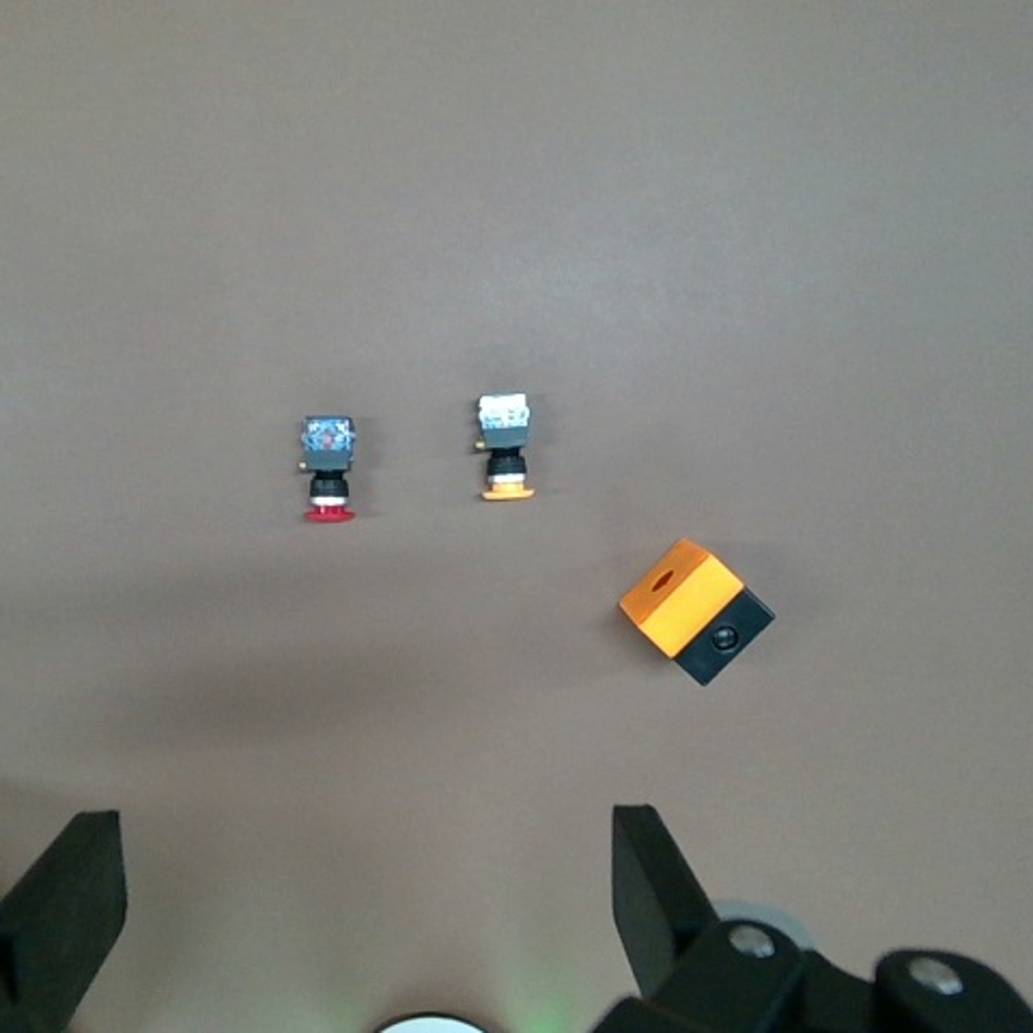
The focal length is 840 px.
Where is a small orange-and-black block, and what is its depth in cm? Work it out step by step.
Position in the image: (691, 603)
Edge pixels: (654, 569), (737, 652)
Apparent size = √((737 - 654)² + (652 - 569)²) = 117 px
Real size ≈ 8.4 cm
Depth = focal length · real size / apparent size = 840 · 8.4 / 117 = 60.3 cm
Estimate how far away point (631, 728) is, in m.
0.668
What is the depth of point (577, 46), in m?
0.594
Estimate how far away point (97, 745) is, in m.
0.683
